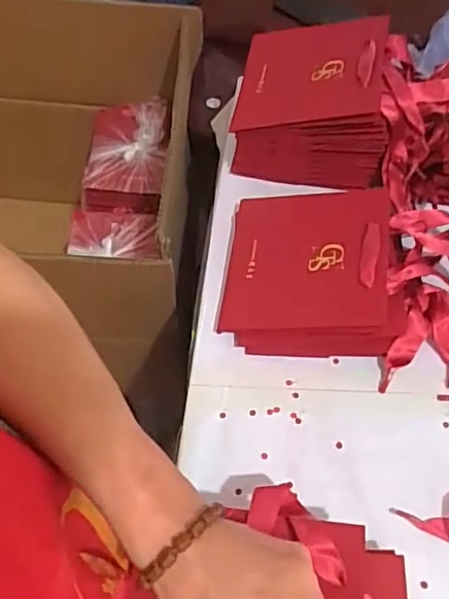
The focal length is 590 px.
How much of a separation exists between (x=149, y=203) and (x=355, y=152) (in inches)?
14.49

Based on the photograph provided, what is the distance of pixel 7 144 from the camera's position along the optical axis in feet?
3.305

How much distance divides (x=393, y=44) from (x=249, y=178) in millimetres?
190

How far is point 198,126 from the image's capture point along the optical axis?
29.40 inches

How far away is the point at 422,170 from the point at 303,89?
137 mm

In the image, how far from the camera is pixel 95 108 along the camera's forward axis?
3.041 feet

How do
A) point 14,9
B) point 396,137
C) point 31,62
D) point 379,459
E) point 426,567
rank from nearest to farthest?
1. point 426,567
2. point 379,459
3. point 396,137
4. point 14,9
5. point 31,62

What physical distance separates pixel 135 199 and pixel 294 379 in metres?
0.460

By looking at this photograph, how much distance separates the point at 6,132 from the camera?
0.985 meters

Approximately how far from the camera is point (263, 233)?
0.534 m

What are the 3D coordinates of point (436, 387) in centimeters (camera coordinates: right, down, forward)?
(17.4, 7.2, 46.9)

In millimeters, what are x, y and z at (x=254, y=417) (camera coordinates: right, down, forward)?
(24, 94, 464)

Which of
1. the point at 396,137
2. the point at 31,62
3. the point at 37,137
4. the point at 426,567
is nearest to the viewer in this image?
the point at 426,567

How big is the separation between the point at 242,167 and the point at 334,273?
17.1 centimetres

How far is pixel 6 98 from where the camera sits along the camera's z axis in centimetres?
92.0

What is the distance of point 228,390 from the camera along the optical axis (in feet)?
1.560

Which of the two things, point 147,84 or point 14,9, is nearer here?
point 14,9

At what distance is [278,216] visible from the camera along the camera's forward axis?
0.540 metres

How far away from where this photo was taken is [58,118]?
3.128 ft

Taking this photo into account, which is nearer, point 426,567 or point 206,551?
point 206,551

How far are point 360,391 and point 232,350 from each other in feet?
0.368

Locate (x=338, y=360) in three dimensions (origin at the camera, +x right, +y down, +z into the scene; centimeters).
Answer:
(9.6, 5.2, 48.6)
